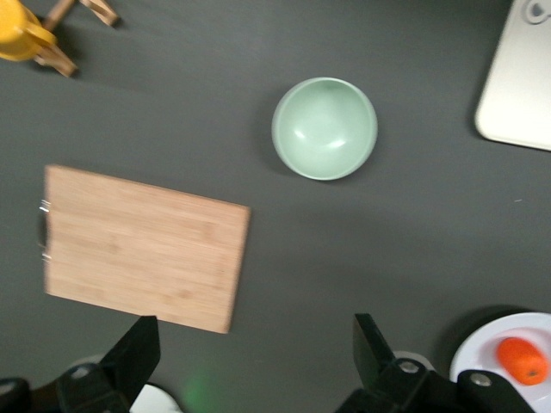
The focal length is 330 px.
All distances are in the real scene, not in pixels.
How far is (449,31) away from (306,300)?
465 millimetres

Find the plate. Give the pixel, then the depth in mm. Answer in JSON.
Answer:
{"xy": [507, 330], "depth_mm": 553}

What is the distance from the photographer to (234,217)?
0.538 m

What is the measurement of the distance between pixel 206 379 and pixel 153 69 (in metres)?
0.560

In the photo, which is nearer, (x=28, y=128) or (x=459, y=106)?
(x=459, y=106)

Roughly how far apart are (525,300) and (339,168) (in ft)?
1.300

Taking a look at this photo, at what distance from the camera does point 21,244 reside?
1.943 feet

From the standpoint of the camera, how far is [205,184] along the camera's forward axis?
54.0 centimetres

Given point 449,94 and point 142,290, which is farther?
point 142,290

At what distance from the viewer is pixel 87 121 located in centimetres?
52.5

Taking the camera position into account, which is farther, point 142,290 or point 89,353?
point 89,353

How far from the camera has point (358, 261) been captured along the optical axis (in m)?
0.556

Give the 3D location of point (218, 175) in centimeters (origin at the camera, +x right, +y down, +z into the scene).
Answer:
(-9.6, -5.6, 53.4)

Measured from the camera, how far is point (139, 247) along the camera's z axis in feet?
1.849

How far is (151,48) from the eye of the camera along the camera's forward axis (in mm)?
490

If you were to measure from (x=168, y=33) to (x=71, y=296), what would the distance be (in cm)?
48.4

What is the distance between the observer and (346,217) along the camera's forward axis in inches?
21.17

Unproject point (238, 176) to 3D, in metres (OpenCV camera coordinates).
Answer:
(-0.062, -0.053, 0.532)
